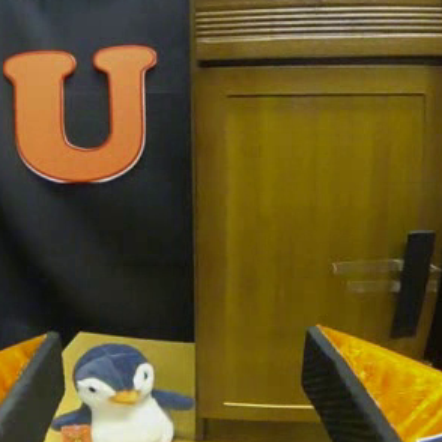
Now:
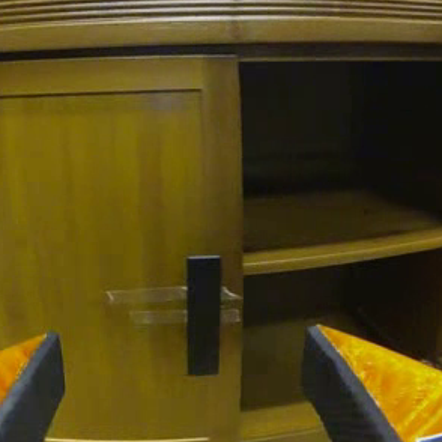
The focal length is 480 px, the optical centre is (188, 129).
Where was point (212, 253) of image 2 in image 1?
[429, 229]
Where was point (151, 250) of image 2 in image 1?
[374, 228]
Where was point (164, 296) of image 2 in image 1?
[380, 268]
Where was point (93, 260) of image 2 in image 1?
[326, 237]
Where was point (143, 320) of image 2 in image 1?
[357, 289]
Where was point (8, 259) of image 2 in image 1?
[252, 234]
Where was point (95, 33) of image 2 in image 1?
[341, 45]
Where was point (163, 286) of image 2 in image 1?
[380, 259]
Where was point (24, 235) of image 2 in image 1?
[270, 213]
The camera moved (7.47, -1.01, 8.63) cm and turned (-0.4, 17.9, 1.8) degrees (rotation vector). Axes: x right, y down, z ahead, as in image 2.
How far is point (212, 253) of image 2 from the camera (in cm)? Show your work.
Same point in image 1: (429, 229)
Lens distortion: too large to triangulate
Estimated depth ≈ 39.7 cm
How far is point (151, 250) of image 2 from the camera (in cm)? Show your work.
Same point in image 1: (374, 228)
Lens distortion: too large to triangulate
Estimated depth ≈ 39.1 cm
